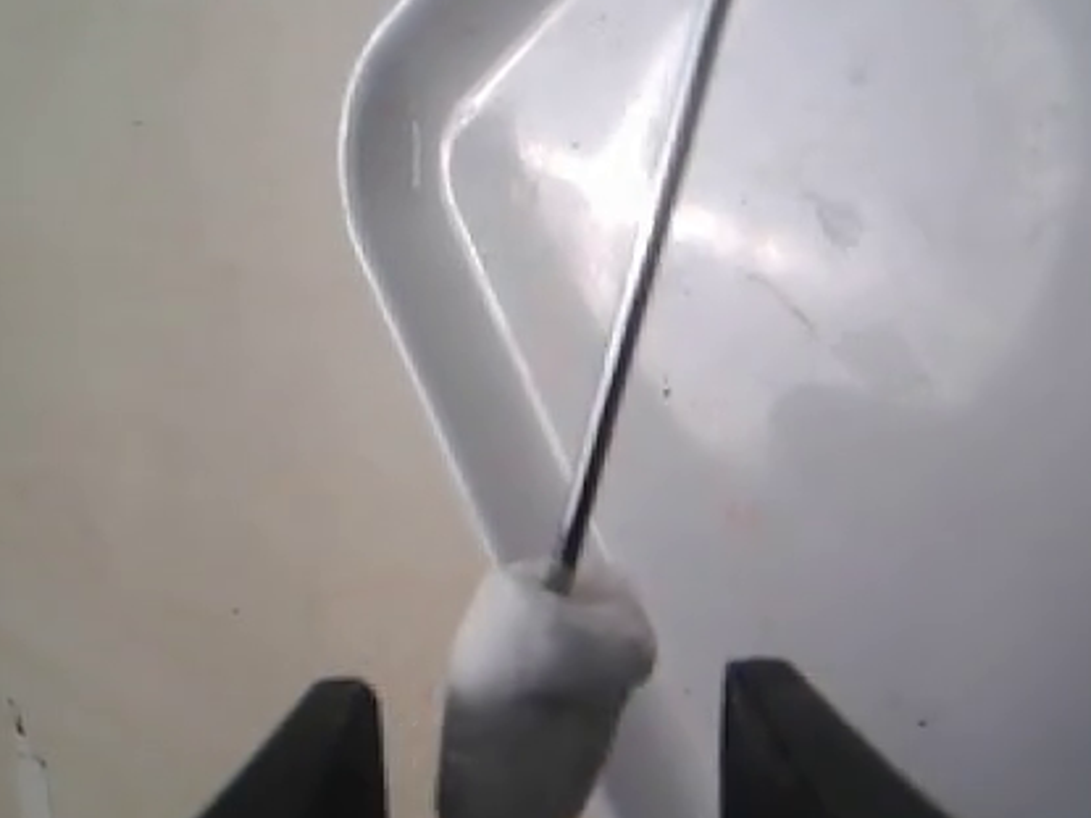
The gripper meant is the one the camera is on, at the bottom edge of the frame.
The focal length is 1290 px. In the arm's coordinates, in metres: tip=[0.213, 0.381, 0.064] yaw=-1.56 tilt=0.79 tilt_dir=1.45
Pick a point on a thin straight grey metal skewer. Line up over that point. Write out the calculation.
Thin straight grey metal skewer: pixel (708, 32)
Spot straight below the gripper: (939, 584)
Gap right in the picture ≈ -0.044 m
Gap up in the picture ≈ 0.069 m
Picture right, in the arm's axes = (cos(yaw), sin(yaw)) = (cos(-1.56), sin(-1.56)) = (0.011, -1.000)
Picture up, in the arm's axes = (-sin(yaw), cos(yaw)) = (1.000, 0.011)
Move = gap right × picture right + gap up × picture up = -0.044 × (0.011, -1.000) + 0.069 × (1.000, 0.011) = (0.069, 0.045) m
Goal = tip + move = (0.213, 0.381) + (0.069, 0.045) = (0.282, 0.426) m
Distance to move = √(0.069² + 0.045²) = 0.082 m
Lined up to begin with (within 0.02 m)? 0.082 ≥ 0.02, so no
